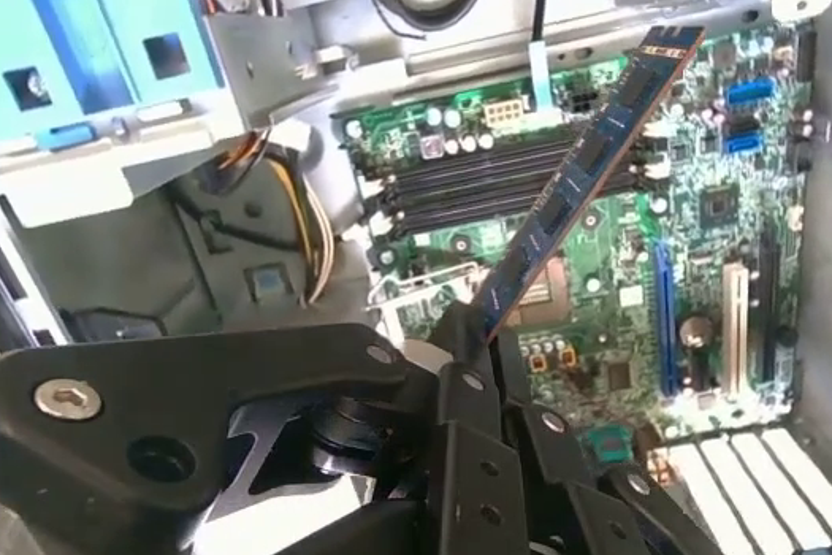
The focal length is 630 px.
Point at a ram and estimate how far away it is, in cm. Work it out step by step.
Pixel: (582, 172)
Edge pixels: (480, 320), (682, 27)
Span in the image = sqrt((682 - 480)^2 + (320 - 27)^2) = 356 px
Actual span: about 7.9 cm
Depth = focal length * actual span / span in the image = 630 * 7.9 / 356 = 14.0 cm
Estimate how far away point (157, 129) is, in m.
0.194
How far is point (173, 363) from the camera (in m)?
0.083
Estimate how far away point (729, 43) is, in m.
0.313
